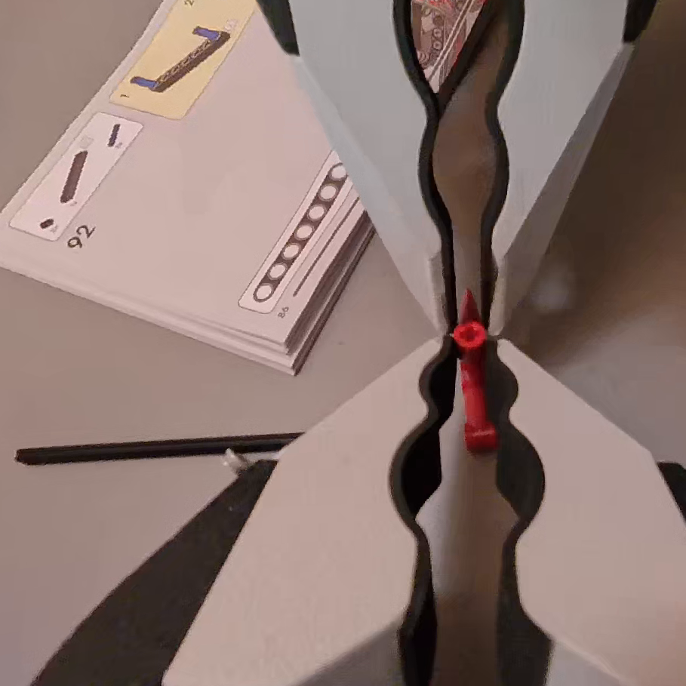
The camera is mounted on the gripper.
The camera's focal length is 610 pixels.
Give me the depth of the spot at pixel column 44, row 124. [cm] 26.8 centimetres
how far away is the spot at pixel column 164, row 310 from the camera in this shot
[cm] 20.7 centimetres
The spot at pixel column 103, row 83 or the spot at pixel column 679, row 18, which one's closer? the spot at pixel column 679, row 18
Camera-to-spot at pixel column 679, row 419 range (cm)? 14.4 centimetres
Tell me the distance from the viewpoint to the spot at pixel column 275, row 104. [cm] 23.5 centimetres
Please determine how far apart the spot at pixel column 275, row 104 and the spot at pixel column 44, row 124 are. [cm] 9.2 centimetres
